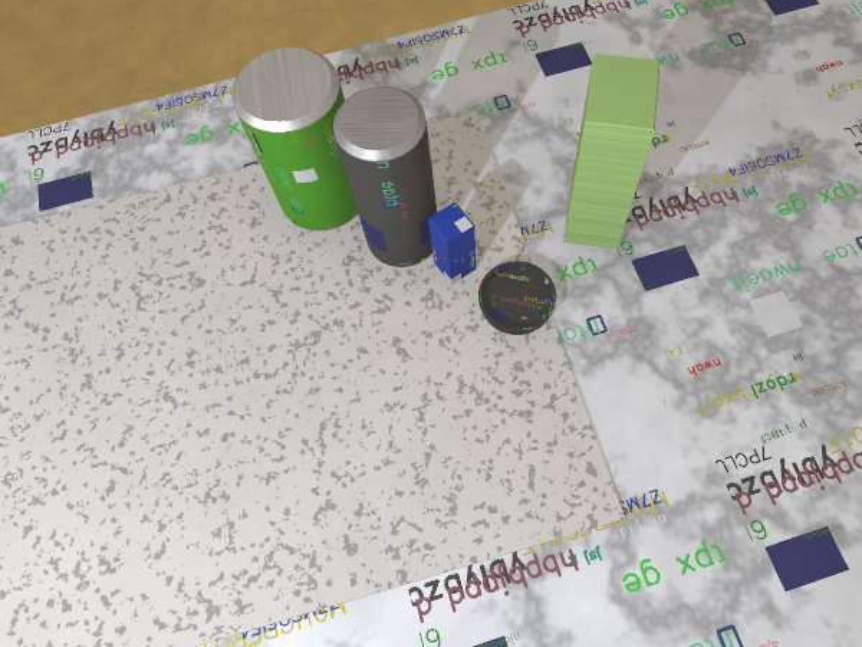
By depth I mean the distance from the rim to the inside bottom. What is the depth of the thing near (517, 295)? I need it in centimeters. 0.8cm
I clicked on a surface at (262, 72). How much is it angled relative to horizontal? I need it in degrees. 0°
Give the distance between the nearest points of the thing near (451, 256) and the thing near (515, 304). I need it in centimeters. 1.1cm
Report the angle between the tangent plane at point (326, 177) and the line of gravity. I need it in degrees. 0°
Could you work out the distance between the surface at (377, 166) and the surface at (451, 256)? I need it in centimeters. 9.4cm
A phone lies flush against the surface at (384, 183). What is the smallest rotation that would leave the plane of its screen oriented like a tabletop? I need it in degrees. 90°
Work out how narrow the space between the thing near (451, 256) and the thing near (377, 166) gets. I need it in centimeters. 0.5cm
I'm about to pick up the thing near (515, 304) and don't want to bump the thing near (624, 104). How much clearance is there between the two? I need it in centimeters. 3.3cm
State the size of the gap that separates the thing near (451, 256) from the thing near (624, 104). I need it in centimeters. 6.7cm
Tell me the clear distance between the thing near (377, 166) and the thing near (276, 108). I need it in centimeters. 1.2cm
